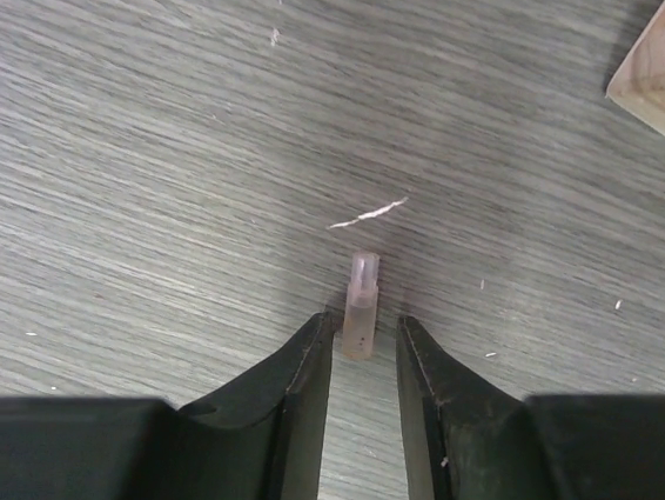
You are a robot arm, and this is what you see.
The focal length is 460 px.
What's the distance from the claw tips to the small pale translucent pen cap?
2 millimetres
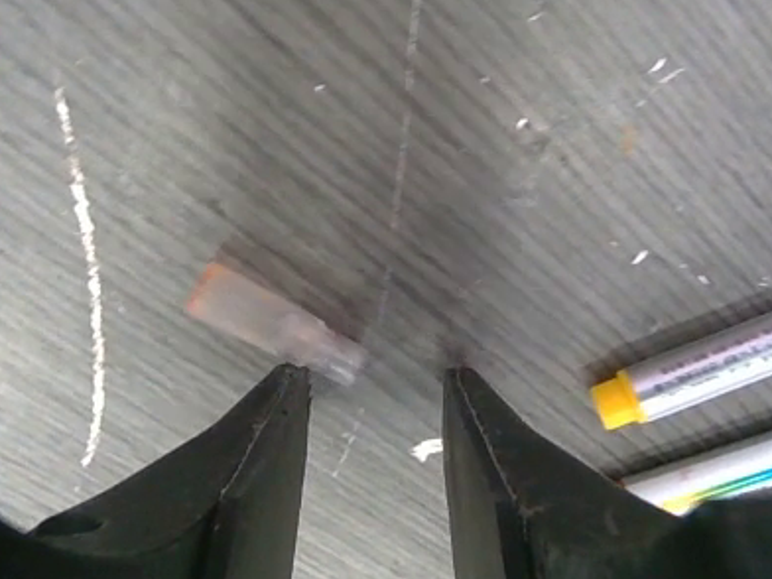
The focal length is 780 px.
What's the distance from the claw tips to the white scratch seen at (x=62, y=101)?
73 millimetres
